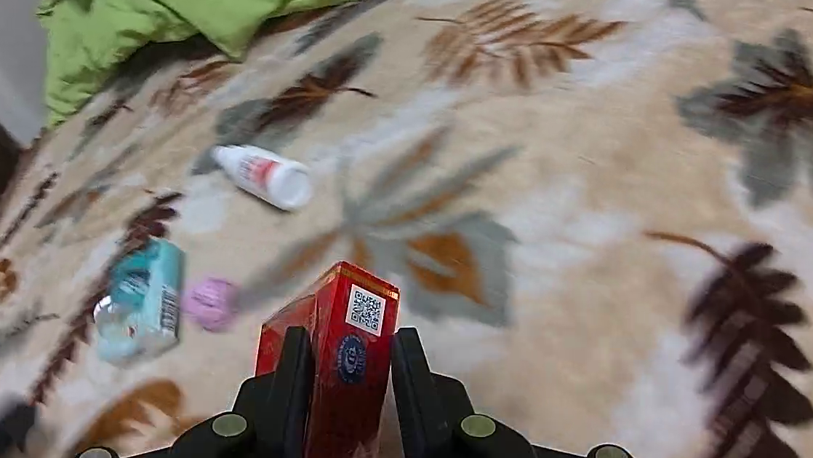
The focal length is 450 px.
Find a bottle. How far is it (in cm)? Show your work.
Position in the image: (279, 180)
Endpoints: (253, 194), (270, 151)
Size in pixels = √((270 − 253)² + (194 − 151)²) = 46 px
Actual size ≈ 2.8 cm
Distance = focal length × actual size ÷ size in pixels = 450 × 2.8 ÷ 46 = 27.4 cm
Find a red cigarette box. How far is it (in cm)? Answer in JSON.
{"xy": [347, 312], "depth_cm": 11.3}
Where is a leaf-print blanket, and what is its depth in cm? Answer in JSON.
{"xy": [638, 177], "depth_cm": 18.1}
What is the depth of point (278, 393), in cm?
9.1
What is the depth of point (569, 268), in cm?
17.2
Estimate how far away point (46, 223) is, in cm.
44.1
